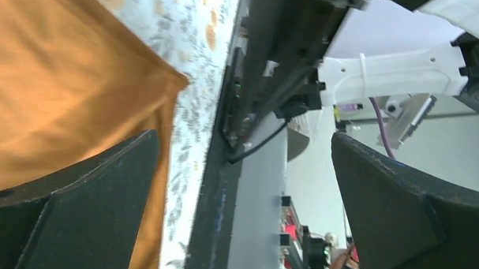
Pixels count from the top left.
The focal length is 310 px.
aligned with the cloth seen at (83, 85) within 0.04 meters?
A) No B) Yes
A
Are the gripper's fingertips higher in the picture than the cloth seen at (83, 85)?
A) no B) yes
A
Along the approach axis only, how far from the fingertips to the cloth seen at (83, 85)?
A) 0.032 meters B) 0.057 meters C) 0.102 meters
B
